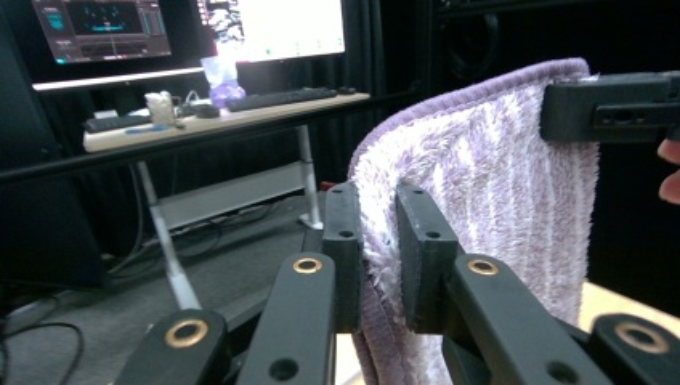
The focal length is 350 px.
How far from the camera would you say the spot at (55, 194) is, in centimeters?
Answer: About 122.8 cm from the camera.
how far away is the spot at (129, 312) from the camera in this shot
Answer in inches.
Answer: About 56.7 in from the camera.
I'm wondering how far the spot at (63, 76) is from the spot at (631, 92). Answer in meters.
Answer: Around 1.543 m.
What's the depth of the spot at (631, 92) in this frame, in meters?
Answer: The camera is 0.127 m from the spot at (631, 92).
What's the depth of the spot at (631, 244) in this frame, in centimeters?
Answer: Estimated at 103.4 cm.
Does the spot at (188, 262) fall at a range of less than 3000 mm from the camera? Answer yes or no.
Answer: yes
